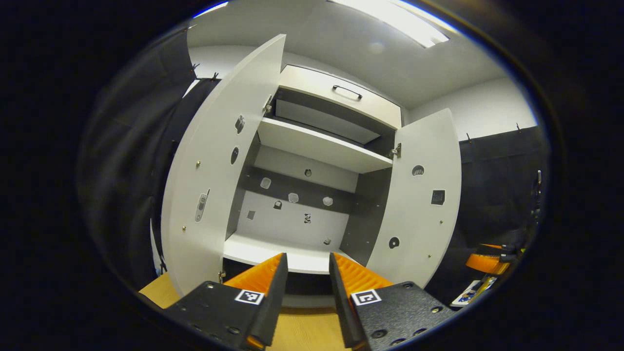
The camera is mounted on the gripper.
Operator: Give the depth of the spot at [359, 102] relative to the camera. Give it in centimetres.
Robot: Maybe 28.6 centimeters.
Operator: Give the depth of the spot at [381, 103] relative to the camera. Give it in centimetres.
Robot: Maybe 29.5 centimeters.
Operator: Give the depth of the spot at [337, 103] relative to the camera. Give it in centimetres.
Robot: Maybe 27.9 centimeters.
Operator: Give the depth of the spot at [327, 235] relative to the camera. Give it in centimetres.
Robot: Maybe 50.0 centimeters.
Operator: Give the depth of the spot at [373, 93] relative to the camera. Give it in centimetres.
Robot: Maybe 30.1 centimeters.
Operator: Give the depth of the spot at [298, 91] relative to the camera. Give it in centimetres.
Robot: Maybe 26.6 centimeters.
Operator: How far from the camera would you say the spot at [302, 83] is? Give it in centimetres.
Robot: Looks like 26.4 centimeters.
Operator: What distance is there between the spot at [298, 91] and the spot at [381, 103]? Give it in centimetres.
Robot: That's roughly 18.9 centimeters.
